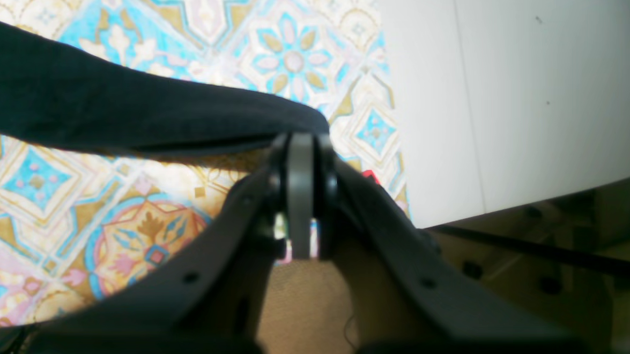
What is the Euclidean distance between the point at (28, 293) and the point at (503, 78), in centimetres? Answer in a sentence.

Measured point to point, the point at (28, 293) and the point at (503, 78) are 42.8 centimetres apart.

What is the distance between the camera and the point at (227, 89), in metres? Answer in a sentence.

The camera sees the point at (227, 89) at a depth of 0.210 metres.

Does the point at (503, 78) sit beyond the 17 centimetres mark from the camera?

Yep.

